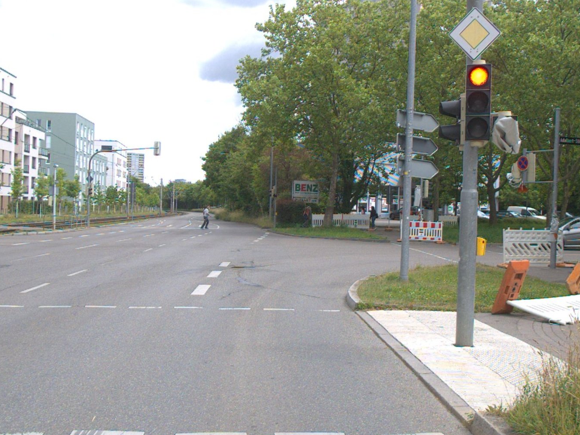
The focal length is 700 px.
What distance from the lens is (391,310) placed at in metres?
10.9

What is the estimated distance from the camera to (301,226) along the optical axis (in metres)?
45.9

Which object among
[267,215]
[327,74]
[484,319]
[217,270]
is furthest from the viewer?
[267,215]

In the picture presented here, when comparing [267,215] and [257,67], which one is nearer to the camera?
[257,67]

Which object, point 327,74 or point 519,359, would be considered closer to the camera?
point 519,359

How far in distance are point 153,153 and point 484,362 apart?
47704mm

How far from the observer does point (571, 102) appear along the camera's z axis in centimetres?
3175

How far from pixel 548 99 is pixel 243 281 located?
25.7m

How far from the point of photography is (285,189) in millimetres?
59589

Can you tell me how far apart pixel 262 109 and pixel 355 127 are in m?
5.99

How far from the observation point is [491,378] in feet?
21.2

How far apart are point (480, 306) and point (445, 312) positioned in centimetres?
70

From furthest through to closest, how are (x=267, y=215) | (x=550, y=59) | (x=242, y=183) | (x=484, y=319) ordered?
(x=242, y=183) > (x=267, y=215) > (x=550, y=59) > (x=484, y=319)

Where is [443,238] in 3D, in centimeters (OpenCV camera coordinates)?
(787, 101, 3617)

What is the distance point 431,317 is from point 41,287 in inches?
290

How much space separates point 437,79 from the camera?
40.9m

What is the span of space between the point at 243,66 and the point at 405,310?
119ft

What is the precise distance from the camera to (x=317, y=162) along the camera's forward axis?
161 feet

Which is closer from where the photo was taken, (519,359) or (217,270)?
(519,359)

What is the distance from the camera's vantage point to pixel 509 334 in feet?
29.1

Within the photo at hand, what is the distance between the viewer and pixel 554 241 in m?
19.8

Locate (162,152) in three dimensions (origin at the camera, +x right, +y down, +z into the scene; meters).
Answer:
(-9.66, -4.70, 52.99)

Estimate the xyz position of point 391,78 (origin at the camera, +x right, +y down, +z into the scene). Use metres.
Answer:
(6.08, -7.94, 41.99)
